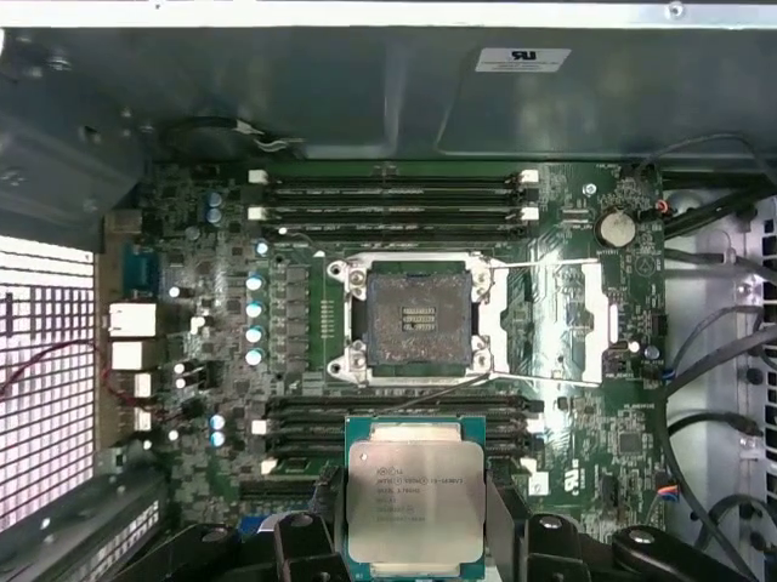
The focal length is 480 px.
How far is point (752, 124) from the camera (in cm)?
22.7
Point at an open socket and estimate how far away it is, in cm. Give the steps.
Position in the image: (418, 318)
Edge pixels: (345, 319), (617, 319)
Apparent size = 617 - 345 = 272 px
True size ≈ 13.9 cm
Distance from the camera = focal length * true size / apparent size = 480 * 13.9 / 272 = 24.5 cm
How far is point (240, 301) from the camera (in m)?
0.273
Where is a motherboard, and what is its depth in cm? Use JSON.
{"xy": [571, 400], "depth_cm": 27.4}
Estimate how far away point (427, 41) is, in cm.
15.6
